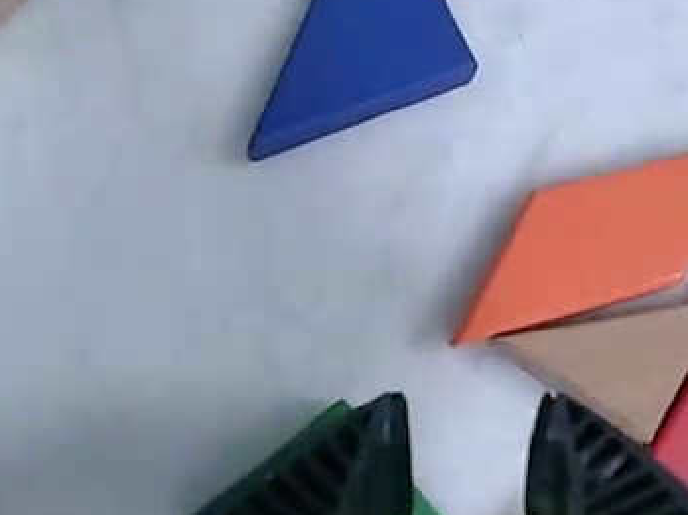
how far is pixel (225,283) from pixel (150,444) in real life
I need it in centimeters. 3.1 centimeters
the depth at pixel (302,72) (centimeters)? 17.1 centimeters
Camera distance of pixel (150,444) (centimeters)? 15.9 centimeters
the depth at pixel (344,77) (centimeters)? 17.1 centimeters
